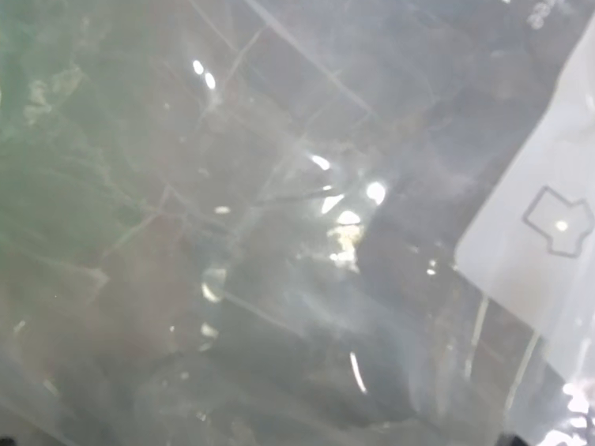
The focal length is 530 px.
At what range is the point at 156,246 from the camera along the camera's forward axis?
4.51 inches

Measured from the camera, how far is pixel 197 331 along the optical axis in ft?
0.38

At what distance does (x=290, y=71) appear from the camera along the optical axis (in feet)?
0.40

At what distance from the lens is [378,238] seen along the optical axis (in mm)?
122

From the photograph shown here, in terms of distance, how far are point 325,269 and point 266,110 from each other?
0.118 ft

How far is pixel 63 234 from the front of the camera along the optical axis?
4.40 inches

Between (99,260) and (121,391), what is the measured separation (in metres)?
0.03

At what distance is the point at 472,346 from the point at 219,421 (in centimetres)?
5.7

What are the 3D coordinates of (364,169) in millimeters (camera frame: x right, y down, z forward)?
(15, -12, 122)

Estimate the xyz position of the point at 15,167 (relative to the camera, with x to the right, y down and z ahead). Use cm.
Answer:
(-6.2, -1.1, 11.1)

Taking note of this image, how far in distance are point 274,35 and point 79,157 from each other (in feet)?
0.17

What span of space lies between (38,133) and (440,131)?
91mm

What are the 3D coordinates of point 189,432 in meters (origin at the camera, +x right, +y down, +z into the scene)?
(-0.023, 0.040, 0.113)

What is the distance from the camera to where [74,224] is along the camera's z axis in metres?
0.11

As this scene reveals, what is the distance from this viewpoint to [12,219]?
0.11 metres

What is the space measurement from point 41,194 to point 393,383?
85 millimetres

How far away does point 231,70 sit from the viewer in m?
0.12

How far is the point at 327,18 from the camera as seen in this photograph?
12.3 centimetres
